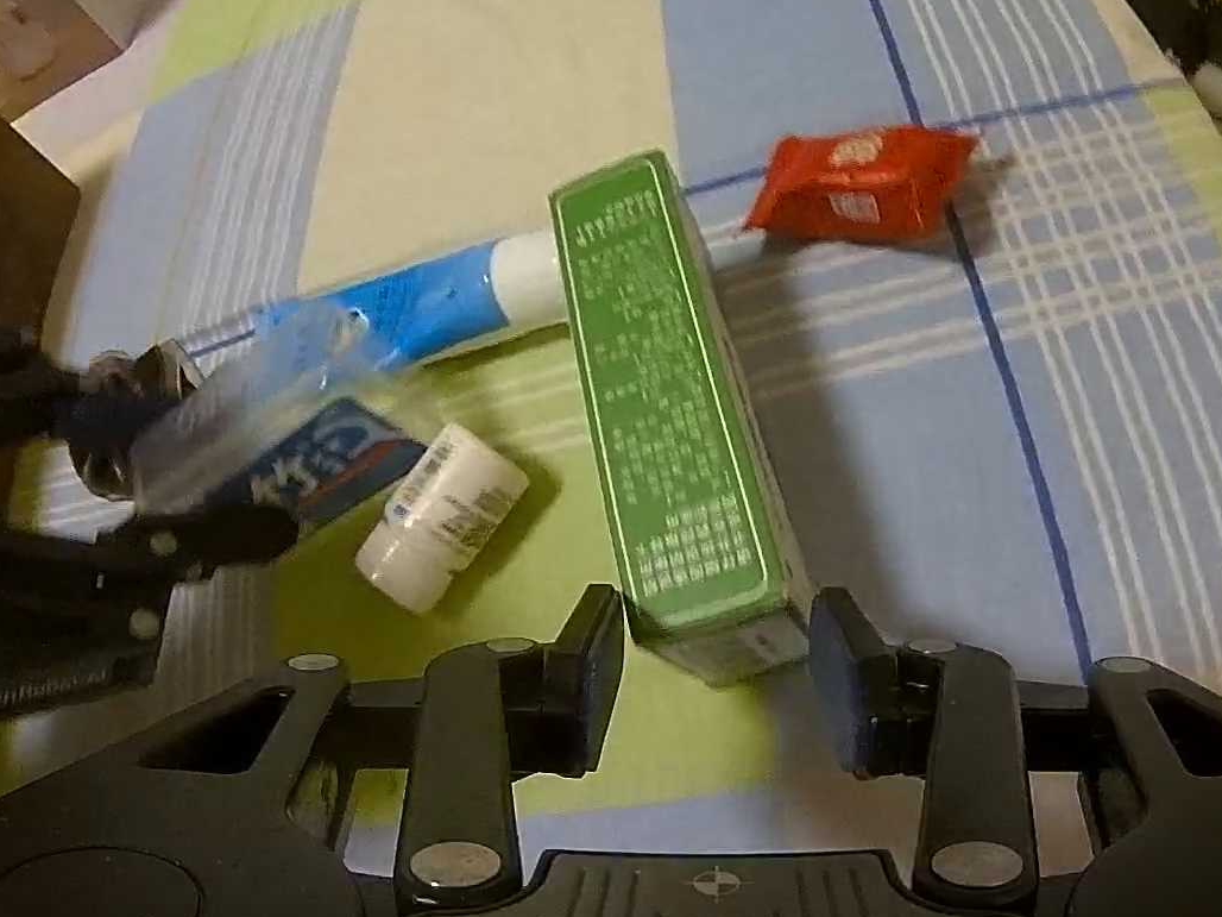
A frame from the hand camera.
Operator: To grasp the red packet, what opening width is needed?
(1) 4.7 centimeters
(2) 3.2 centimeters
Robot: 2
Operator: Which is at less depth: the red packet or the green box?
(1) the green box
(2) the red packet
Robot: 1
Operator: What distance separates the red packet at x=861, y=186 from the green box at x=676, y=394?
(1) 9.8 centimeters
(2) 17.7 centimeters
(3) 3.0 centimeters
(4) 5.5 centimeters
Robot: 1
